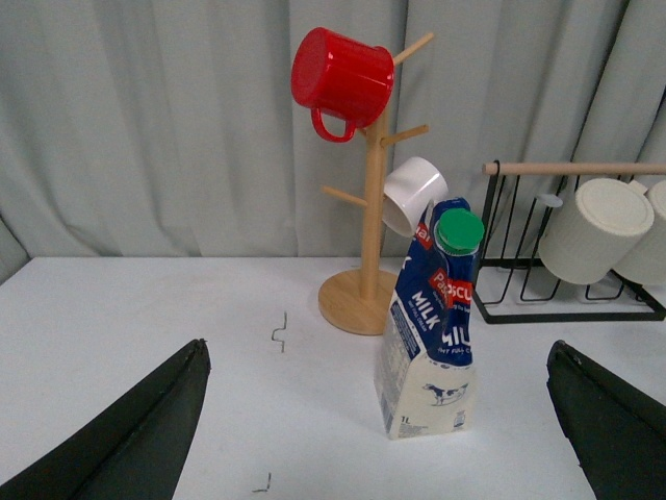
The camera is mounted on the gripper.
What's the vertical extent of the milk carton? 20.6 cm
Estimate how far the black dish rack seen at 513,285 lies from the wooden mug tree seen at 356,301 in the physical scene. 22.0 cm
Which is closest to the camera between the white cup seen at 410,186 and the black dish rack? The white cup
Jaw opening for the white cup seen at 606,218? 7.9 cm
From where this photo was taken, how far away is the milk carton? 31.2 cm
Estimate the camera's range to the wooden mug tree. 51.4 cm
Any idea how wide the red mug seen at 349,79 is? 9.0 cm
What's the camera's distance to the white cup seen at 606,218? 40.6 cm
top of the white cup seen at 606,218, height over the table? 16.8 cm
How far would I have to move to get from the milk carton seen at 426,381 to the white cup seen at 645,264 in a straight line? 31.3 cm
